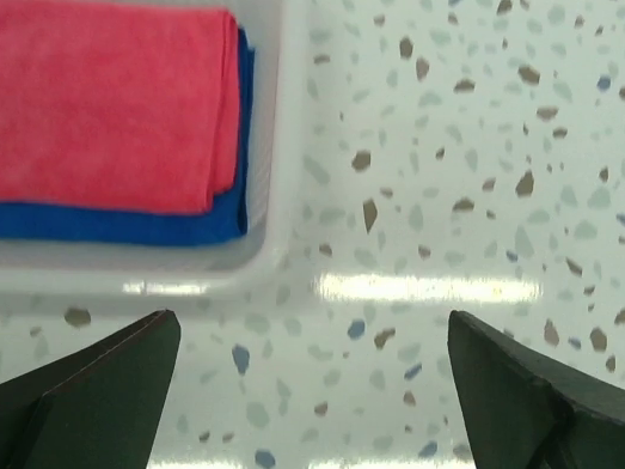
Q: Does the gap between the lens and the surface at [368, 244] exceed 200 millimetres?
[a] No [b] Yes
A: [b] Yes
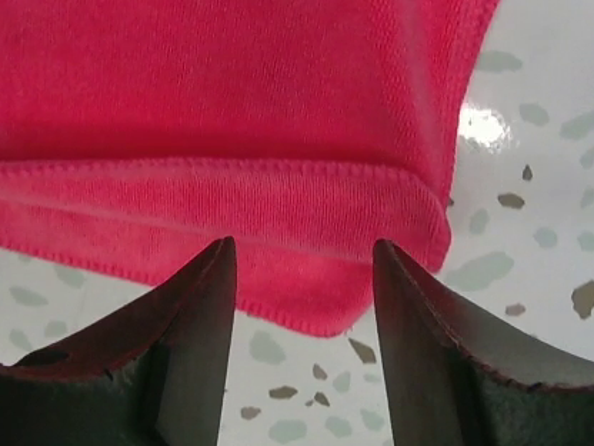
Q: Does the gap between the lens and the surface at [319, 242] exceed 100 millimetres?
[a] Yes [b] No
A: [a] Yes
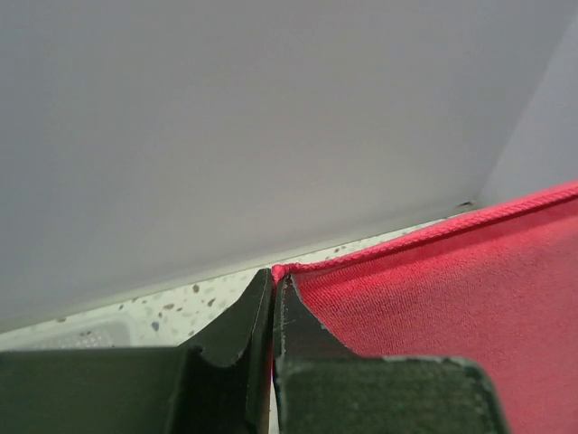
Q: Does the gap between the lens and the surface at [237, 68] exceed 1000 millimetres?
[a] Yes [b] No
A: [b] No
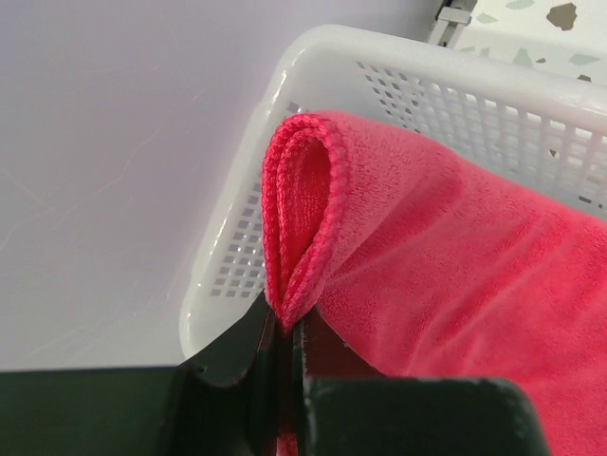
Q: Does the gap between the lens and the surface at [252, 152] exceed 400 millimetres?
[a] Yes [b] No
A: [b] No
